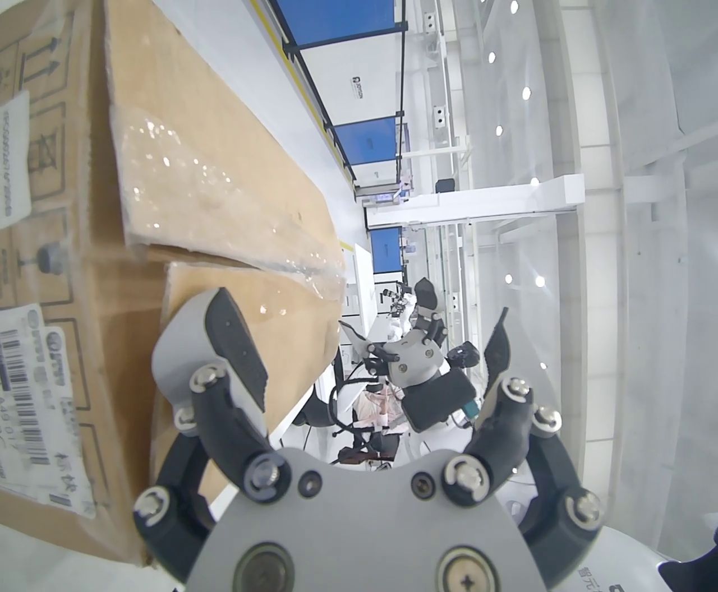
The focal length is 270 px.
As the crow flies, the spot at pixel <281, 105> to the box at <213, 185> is 9 ft.
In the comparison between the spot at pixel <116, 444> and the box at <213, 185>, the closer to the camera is the spot at pixel <116, 444>.
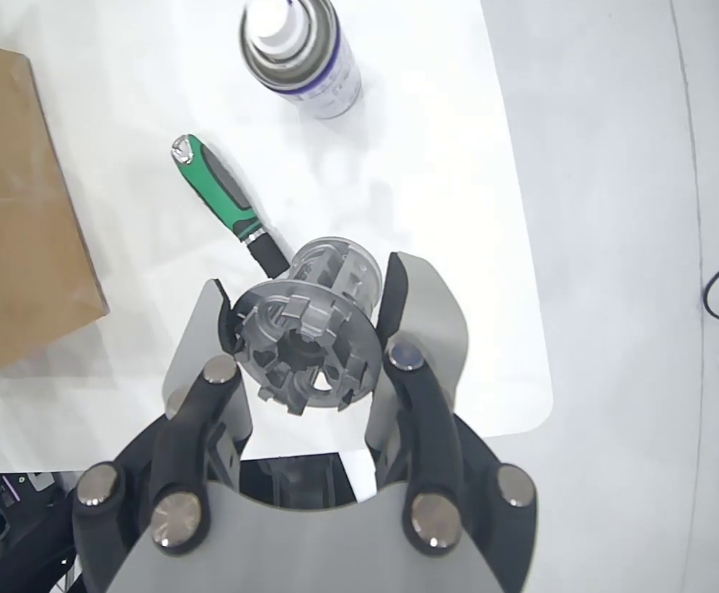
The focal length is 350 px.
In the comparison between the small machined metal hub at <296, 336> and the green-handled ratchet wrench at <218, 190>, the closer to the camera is the small machined metal hub.
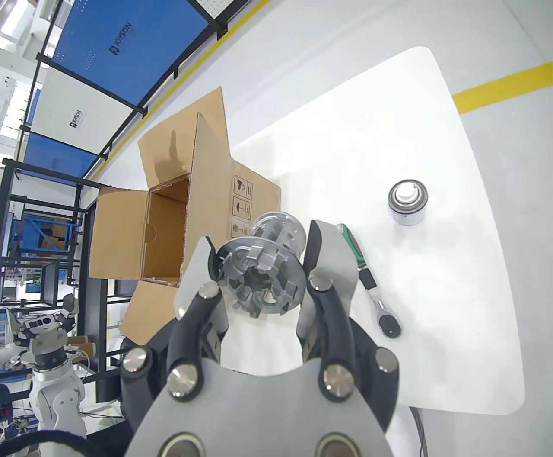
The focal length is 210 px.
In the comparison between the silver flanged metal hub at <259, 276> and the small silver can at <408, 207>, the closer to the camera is the silver flanged metal hub.
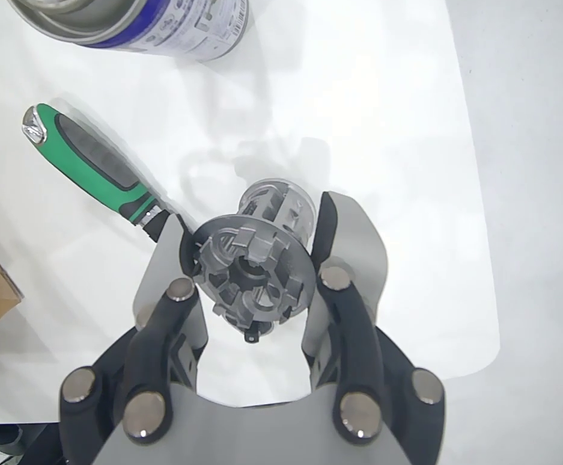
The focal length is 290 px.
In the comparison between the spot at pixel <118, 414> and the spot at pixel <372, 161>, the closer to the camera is the spot at pixel <118, 414>.
